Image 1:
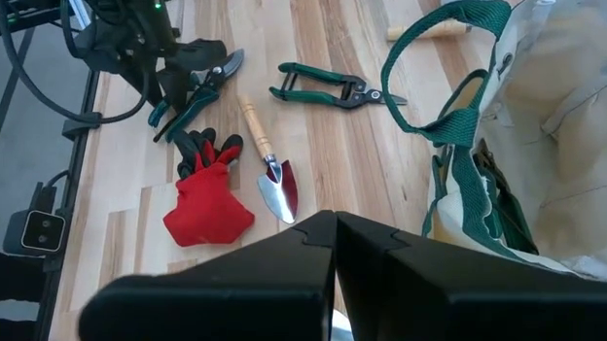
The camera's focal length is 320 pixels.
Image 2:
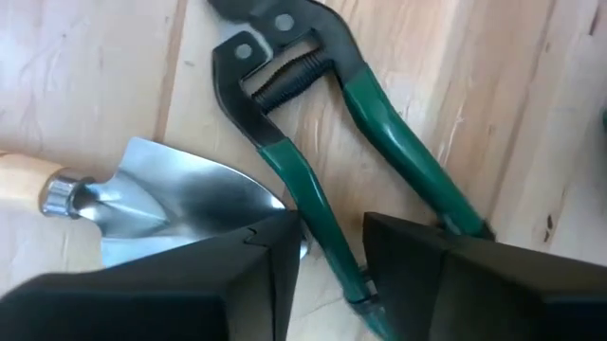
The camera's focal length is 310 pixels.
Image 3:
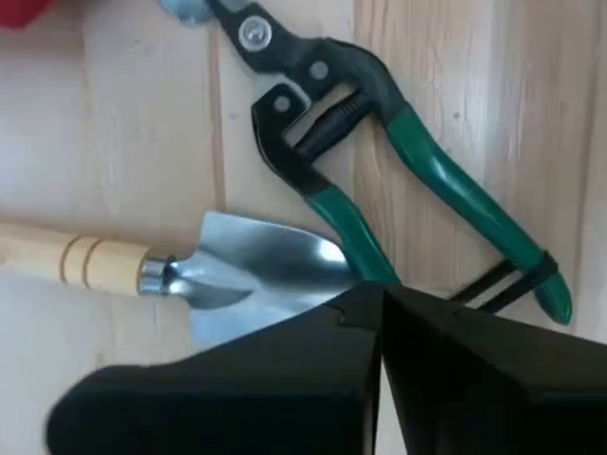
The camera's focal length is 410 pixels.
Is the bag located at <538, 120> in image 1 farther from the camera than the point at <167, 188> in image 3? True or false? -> True.
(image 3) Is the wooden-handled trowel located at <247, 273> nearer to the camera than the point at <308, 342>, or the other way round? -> The point at <308, 342>.
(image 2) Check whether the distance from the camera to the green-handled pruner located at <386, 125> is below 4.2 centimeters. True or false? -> False.
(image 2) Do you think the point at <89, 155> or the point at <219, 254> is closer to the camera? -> The point at <219, 254>.
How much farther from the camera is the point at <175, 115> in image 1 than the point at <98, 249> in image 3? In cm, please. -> 27.9 centimeters.
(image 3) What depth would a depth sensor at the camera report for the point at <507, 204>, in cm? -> 13.3 centimeters.
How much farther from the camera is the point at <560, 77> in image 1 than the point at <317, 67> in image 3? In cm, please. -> 14.4 centimeters.
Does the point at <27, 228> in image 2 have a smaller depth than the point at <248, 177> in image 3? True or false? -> True.
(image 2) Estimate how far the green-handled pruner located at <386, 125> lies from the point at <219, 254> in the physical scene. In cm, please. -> 6.3 centimeters.
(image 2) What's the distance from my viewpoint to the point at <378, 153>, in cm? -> 10.5 centimeters.
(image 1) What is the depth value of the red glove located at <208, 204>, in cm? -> 31.8 centimeters.
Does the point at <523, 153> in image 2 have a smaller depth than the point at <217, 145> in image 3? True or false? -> True.
